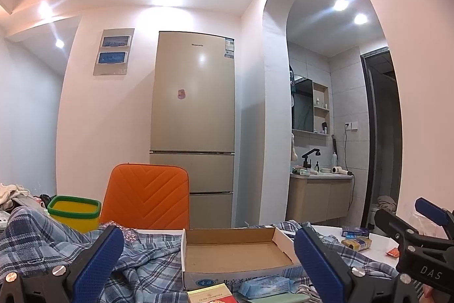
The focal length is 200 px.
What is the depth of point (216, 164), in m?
1.247
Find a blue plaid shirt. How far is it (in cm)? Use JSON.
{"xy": [145, 284], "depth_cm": 28.7}
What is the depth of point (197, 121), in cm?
119.8
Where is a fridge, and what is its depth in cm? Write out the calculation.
Position in the image: (192, 126)
Opposite edges: (150, 128), (235, 131)
Apparent size = sqrt((235 - 150)^2 + (131 - 128)^2) = 85 px
Physical size ≈ 52.3 cm
Distance from the camera = focal length * physical size / apparent size = 200 * 52.3 / 85 = 123.1 cm
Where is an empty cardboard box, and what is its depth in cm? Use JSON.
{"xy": [235, 254], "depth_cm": 43.1}
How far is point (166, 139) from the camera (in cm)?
116.7
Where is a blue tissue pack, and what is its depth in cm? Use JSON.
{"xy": [265, 286], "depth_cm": 26.6}
